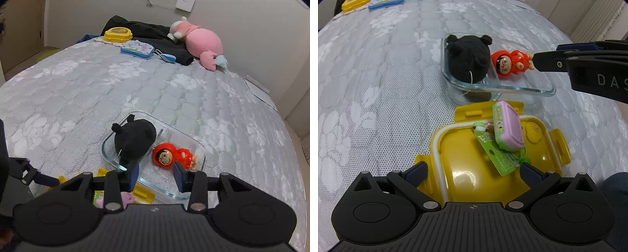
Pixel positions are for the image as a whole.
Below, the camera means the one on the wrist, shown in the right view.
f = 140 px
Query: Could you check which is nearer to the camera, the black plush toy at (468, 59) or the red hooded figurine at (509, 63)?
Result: the black plush toy
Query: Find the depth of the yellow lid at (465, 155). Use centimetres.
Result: 17.4 cm
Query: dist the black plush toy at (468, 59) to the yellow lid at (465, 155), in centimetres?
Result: 12.2 cm
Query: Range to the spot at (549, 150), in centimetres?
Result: 20.7 cm
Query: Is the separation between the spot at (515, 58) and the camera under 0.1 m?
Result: no
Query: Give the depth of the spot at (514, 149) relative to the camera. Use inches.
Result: 6.3 in
